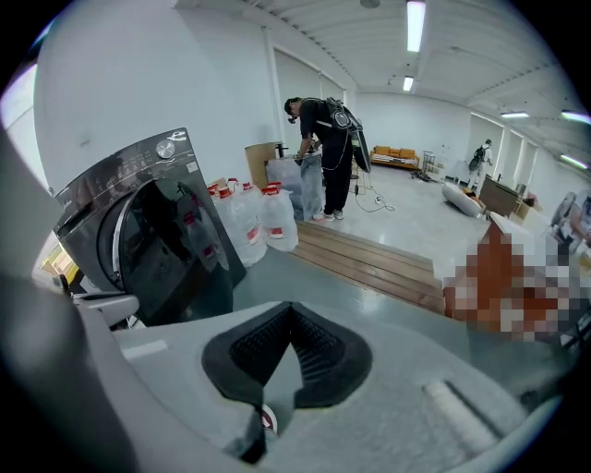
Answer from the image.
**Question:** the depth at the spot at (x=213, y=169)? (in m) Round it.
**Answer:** 1.13

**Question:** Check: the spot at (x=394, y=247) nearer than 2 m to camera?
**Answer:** yes

